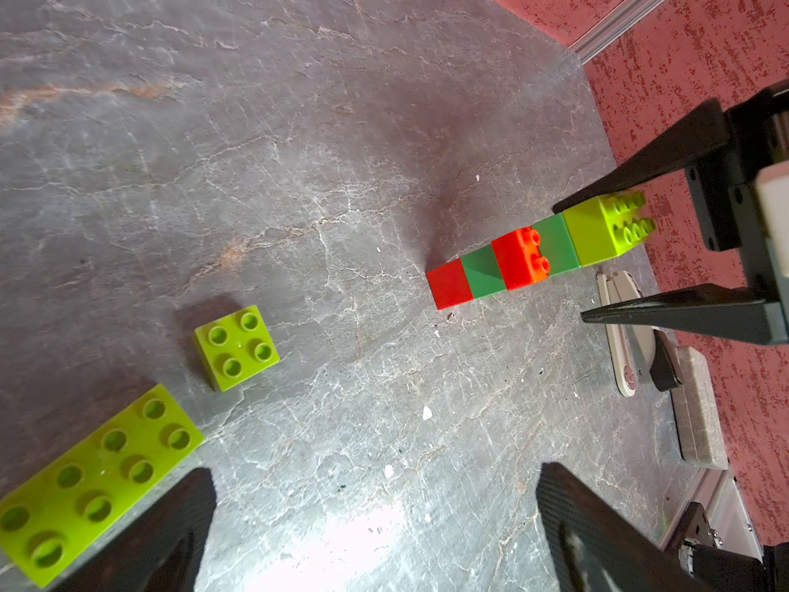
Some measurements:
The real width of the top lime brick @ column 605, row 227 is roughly 4.1 centimetres.
